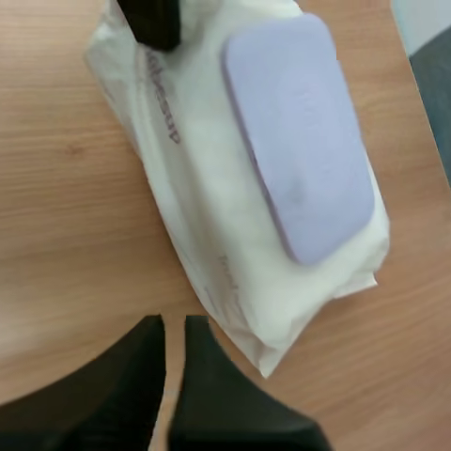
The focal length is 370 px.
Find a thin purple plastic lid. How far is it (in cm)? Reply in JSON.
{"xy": [284, 75], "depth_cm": 16.5}
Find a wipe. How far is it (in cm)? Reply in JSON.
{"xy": [171, 102], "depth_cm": 16.5}
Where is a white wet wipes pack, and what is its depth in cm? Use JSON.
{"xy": [240, 121], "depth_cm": 15.8}
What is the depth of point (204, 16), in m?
0.153
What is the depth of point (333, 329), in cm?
26.6
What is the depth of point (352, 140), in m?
0.189
